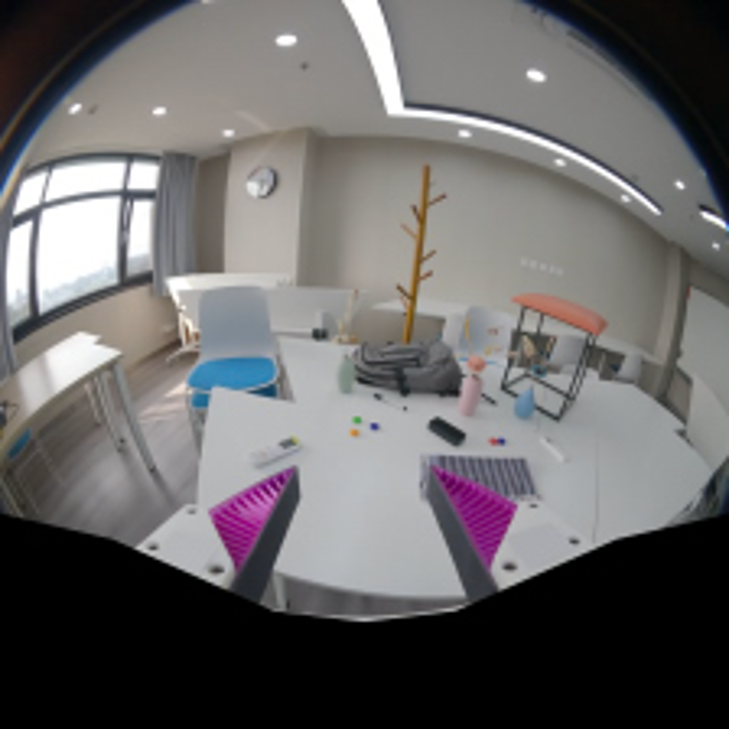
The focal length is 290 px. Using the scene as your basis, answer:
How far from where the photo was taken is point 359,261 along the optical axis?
3002 millimetres

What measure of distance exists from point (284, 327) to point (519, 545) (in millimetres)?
2106

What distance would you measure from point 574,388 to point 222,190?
159.06 inches

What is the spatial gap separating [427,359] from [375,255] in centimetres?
212.7

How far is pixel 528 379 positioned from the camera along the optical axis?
54.19 inches

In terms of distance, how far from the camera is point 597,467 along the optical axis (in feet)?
2.328

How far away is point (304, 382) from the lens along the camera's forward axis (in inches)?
45.86

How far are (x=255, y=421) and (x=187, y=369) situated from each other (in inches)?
94.10

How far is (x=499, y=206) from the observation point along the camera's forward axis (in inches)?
97.69

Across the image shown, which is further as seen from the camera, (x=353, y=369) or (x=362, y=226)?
(x=362, y=226)

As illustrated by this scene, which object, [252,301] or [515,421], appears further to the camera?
[252,301]

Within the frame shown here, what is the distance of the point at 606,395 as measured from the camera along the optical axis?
4.144ft

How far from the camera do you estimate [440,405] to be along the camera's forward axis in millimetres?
1085

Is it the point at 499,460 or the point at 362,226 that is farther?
the point at 362,226

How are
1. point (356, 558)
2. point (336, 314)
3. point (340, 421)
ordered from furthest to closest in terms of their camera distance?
point (336, 314), point (340, 421), point (356, 558)

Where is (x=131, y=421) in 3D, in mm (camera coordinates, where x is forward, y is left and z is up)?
(1195, 1349, -336)

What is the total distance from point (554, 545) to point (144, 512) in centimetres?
183.8

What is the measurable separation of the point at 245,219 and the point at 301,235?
0.672 m

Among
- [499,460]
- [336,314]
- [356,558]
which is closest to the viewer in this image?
[356,558]

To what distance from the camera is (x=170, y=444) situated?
163.4 centimetres

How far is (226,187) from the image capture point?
2724 millimetres

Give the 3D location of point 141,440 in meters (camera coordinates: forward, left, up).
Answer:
(1.275, 1.360, -0.472)

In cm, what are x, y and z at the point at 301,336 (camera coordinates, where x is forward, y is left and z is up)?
(206.4, 47.1, 19.7)
